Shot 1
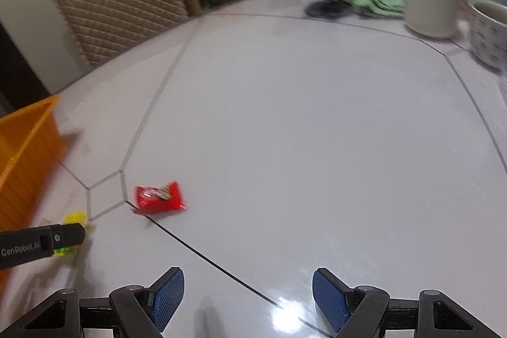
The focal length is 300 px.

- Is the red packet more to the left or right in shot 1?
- Left.
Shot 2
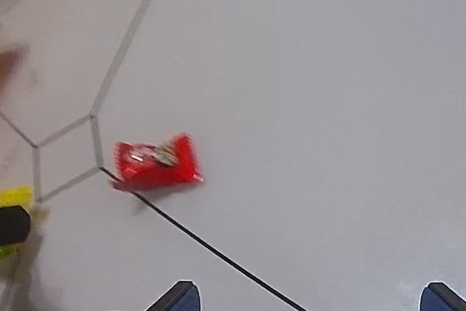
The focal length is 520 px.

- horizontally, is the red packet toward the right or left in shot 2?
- Left.
